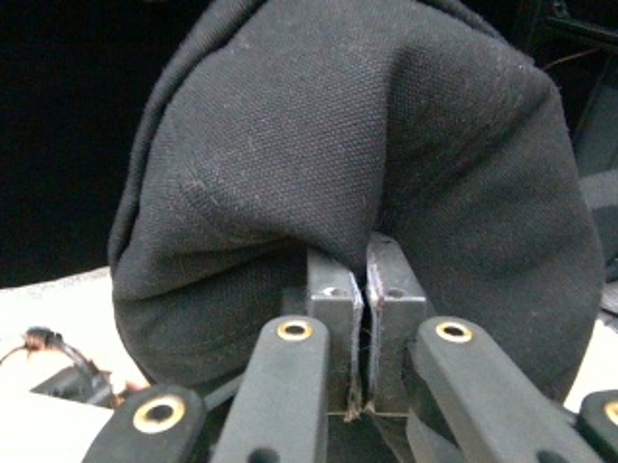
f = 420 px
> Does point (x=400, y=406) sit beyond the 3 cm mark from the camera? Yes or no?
Yes
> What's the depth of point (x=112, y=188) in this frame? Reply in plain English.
The depth of point (x=112, y=188) is 107.5 cm.
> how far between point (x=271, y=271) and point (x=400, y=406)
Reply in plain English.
The 3D distance between point (x=271, y=271) and point (x=400, y=406) comes to 5.4 cm.
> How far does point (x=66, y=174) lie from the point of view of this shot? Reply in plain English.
The depth of point (x=66, y=174) is 101.9 cm.
